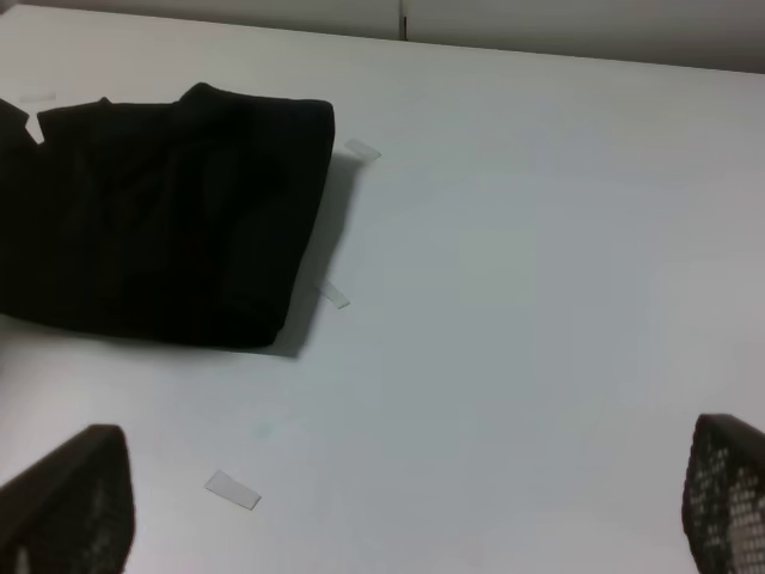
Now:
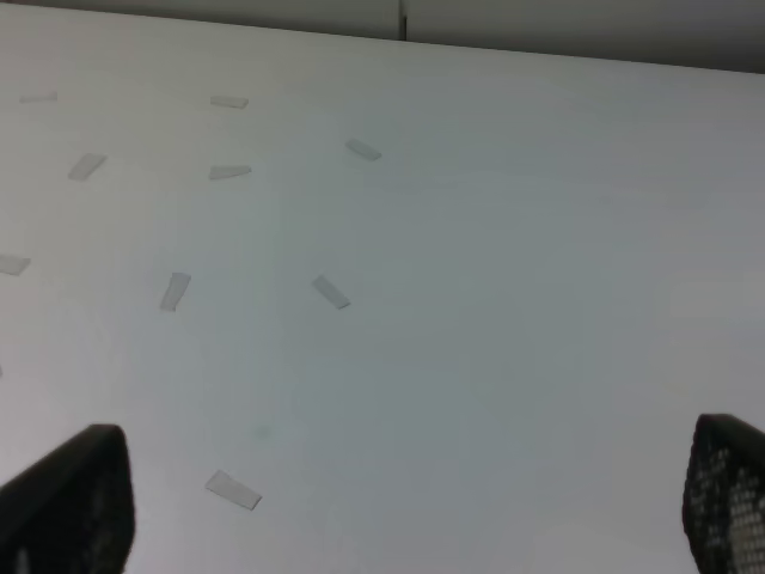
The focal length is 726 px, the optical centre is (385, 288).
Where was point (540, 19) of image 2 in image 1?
[541, 19]
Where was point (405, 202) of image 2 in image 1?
[405, 202]
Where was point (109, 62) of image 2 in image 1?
[109, 62]
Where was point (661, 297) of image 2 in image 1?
[662, 297]
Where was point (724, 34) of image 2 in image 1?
[725, 34]
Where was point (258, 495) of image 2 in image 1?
[258, 495]
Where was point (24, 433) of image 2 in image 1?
[23, 433]
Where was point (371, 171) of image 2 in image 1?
[371, 171]
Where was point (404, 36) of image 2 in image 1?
[404, 36]
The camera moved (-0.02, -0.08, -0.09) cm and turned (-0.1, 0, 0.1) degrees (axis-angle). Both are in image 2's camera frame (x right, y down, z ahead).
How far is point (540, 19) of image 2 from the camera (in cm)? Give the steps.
Same point in image 1: (541, 19)
Lens distortion: small
Corrected for the turn = (541, 19) rotated by (0.1, 0, -0.1) degrees = (541, 17)
Shift in y = 17 - 19 = -2 px, too small to triangulate
Depth by eye: about 65.8 cm
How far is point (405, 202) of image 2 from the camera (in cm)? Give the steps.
Same point in image 1: (405, 202)
Lens distortion: small
Corrected for the turn = (405, 202) rotated by (0.1, 0, -0.1) degrees = (405, 201)
Shift in y = 201 - 202 = -1 px, too small to triangulate
Depth by eye: about 54.0 cm
